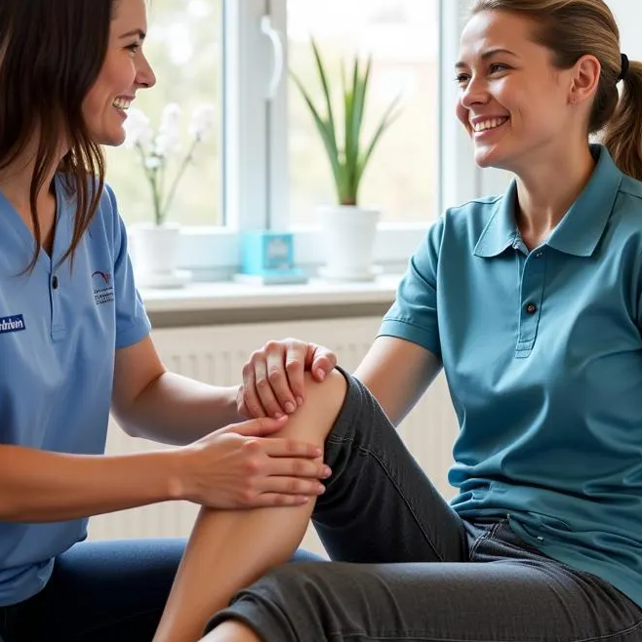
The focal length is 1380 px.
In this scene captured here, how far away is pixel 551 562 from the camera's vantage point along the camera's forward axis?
161cm

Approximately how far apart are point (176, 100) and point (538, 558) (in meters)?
1.90

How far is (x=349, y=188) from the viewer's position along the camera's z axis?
3.29 meters

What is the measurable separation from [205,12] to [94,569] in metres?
1.84

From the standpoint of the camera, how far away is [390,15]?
350 centimetres

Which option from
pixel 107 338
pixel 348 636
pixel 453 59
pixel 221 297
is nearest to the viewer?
pixel 348 636

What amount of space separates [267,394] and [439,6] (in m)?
2.15

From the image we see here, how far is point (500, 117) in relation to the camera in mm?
1816

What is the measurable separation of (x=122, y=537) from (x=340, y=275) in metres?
0.82

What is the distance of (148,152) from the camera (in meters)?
3.07

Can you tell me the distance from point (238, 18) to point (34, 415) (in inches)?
73.1

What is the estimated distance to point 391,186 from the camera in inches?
140

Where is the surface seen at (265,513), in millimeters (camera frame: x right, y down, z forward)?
(-61, 213, 1532)

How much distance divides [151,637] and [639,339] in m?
0.69

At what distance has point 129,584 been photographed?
1705mm

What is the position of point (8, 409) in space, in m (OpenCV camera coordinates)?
(-0.35, 0.10, 1.54)

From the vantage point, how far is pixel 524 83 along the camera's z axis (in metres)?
1.80

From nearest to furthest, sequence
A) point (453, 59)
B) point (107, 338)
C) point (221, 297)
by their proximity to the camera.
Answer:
point (107, 338) < point (221, 297) < point (453, 59)

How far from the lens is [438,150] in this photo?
3.61m

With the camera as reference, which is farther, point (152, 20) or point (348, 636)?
point (152, 20)

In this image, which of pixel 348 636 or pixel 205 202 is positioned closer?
pixel 348 636

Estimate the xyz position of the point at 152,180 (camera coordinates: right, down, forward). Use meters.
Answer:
(-0.38, -0.31, 3.08)
